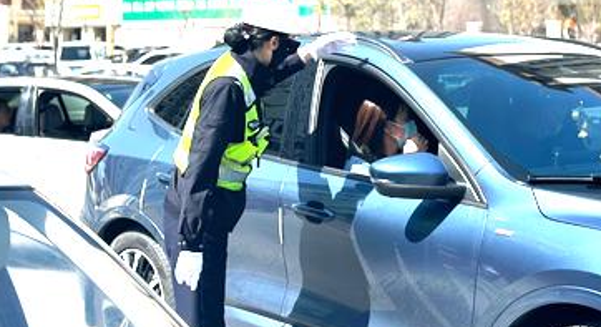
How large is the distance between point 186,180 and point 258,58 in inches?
24.5

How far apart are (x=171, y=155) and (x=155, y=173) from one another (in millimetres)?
136

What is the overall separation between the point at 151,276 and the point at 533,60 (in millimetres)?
2254

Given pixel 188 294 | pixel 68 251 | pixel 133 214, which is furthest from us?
pixel 133 214

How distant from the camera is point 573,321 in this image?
4746 mm

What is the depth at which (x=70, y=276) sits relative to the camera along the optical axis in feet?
11.4

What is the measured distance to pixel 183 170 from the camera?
6009 mm

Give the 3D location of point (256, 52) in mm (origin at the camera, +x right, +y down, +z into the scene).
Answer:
(-191, -482, 6014)

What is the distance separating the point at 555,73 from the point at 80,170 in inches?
205

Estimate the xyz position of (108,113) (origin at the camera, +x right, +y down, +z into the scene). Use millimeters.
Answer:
(-1459, -379, 10560)

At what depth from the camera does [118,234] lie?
7.18m

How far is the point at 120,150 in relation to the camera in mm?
7167

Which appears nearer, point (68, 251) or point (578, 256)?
point (68, 251)

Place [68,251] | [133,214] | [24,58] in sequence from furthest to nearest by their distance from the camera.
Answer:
[24,58], [133,214], [68,251]

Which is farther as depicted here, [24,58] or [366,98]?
[24,58]

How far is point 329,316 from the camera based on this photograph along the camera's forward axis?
568cm

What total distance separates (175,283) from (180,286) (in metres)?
0.06

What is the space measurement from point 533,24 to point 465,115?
5420 centimetres

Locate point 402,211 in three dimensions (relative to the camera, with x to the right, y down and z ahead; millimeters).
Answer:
(397, 187, 5397)

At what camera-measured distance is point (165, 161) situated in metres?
6.79

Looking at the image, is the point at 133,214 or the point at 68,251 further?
the point at 133,214

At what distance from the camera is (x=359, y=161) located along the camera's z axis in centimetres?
594

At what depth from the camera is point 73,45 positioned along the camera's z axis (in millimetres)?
51883
